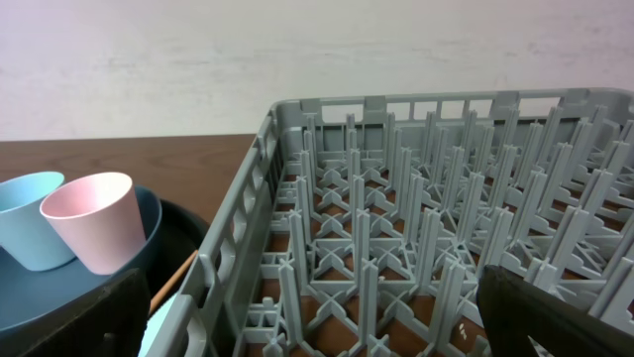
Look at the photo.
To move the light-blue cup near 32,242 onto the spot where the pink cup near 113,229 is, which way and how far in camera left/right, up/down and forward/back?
right 9.3 cm, then up 1.6 cm, then back 2.2 cm
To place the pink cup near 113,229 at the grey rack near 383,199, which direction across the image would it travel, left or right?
right
